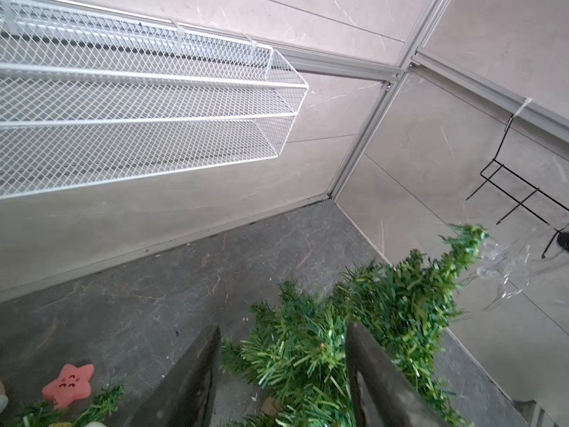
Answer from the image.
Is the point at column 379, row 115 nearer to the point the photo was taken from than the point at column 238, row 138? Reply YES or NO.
NO.
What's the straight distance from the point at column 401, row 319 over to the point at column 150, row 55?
Approximately 39.5 centimetres.
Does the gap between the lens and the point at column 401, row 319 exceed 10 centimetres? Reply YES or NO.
YES.
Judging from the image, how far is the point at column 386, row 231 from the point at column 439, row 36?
Approximately 51.6 centimetres.
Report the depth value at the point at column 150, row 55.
Approximately 30.3 centimetres.
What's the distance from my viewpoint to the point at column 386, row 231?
Approximately 80.5 centimetres.
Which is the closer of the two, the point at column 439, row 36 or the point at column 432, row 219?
The point at column 439, row 36.
